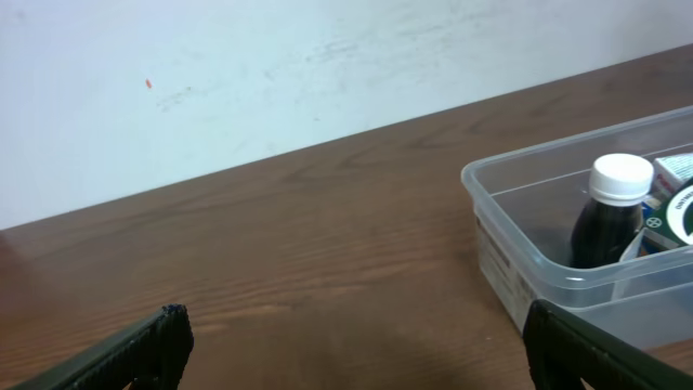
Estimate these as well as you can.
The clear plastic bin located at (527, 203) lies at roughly 31.4 cm from the camera.
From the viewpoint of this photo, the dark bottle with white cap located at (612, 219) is 21.3 cm away.
